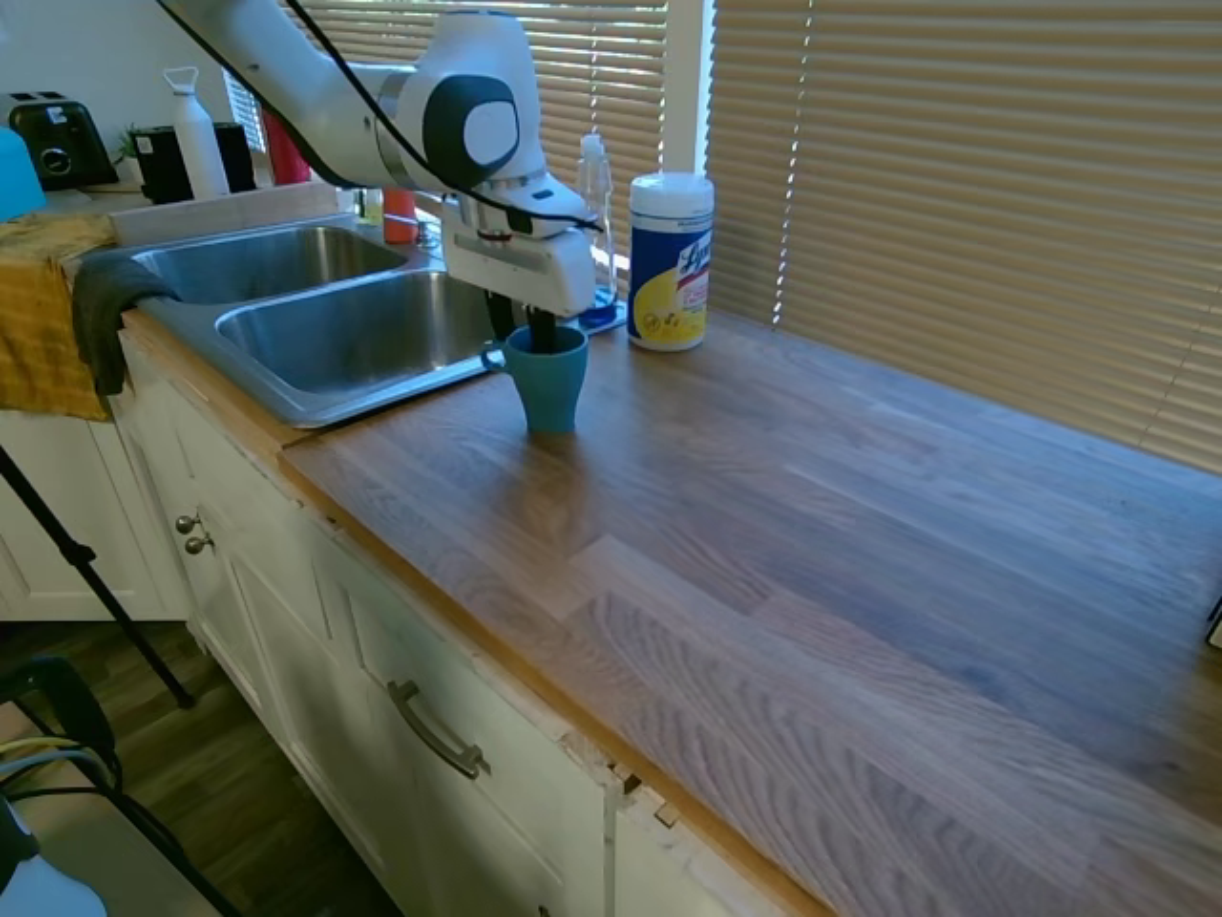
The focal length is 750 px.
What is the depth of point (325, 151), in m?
0.614
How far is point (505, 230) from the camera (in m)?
0.687
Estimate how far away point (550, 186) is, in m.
0.695
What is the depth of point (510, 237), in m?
0.697
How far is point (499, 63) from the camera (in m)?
0.613
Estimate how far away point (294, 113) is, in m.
0.590
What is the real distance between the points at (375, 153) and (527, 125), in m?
0.140
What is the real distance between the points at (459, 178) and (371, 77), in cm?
10.2
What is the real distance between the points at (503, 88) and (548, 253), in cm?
13.7
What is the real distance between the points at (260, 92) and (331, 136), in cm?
5.7
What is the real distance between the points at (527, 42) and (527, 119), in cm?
6.0
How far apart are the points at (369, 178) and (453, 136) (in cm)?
9.7
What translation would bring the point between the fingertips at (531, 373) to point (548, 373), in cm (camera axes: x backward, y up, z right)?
2.8, -0.3, 2.1
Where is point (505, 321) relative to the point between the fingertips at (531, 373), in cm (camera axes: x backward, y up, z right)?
2.2, 5.3, -2.6
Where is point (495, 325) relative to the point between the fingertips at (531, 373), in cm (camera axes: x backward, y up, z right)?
1.5, 5.0, -3.8
